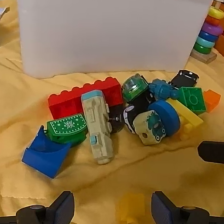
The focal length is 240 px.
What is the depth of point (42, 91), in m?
0.264
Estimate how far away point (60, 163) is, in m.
0.191
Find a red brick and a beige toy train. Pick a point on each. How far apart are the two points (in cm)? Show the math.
Red brick: at (77, 99), depth ≈ 22.7 cm
Beige toy train: at (98, 130), depth ≈ 20.9 cm
Difference across the image ≈ 3.7 cm
Depth difference = 22.7 - 20.9 = 1.8 cm
Total distance = √(difference across the image² + depth difference²) = √(3.7² + 1.8²) = 4.1 cm
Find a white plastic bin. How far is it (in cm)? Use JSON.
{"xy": [106, 21], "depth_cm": 25.0}
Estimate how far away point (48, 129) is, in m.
0.210
